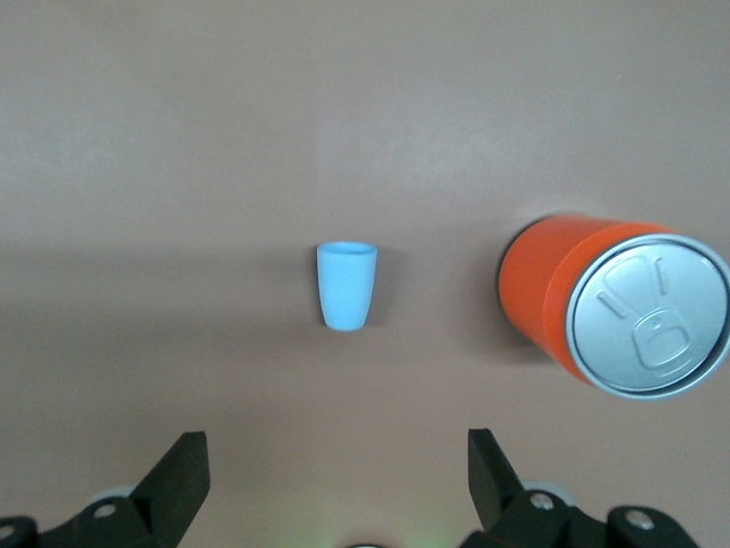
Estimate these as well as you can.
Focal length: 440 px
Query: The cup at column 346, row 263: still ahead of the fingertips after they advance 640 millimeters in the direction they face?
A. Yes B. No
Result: B.
